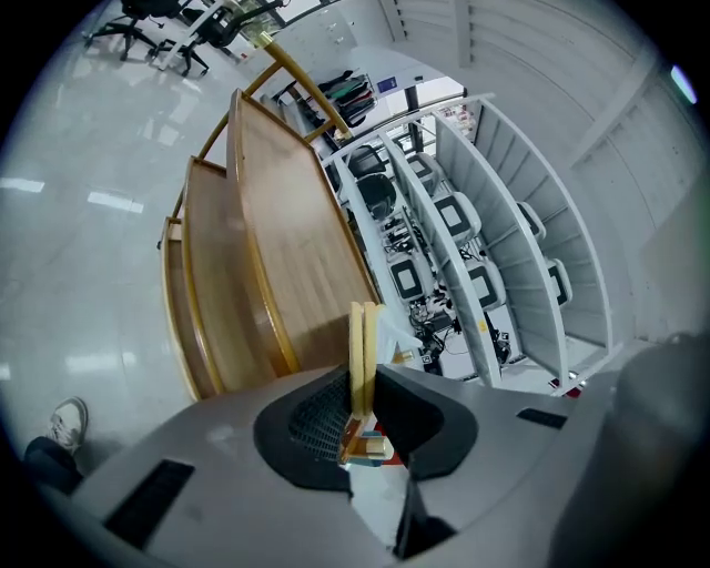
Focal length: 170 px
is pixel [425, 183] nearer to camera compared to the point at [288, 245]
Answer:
no
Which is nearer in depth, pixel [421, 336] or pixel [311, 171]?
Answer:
pixel [311, 171]
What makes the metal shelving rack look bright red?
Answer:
The shelving rack isn't red; it is white or light grey.
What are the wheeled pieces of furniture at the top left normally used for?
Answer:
Sitting on
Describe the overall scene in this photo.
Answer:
A fisheye view from a gripper shows an indoor room with a shiny pale floor and a tiered wooden piece of furniture. Beside it stands a metal shelving rack holding several white containers and jumbled dark items. Office chairs are visible near the top left, and part of a person's foot appears at the lower left.
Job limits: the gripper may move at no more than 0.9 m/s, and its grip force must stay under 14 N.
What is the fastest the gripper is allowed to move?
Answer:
0.9 m/s
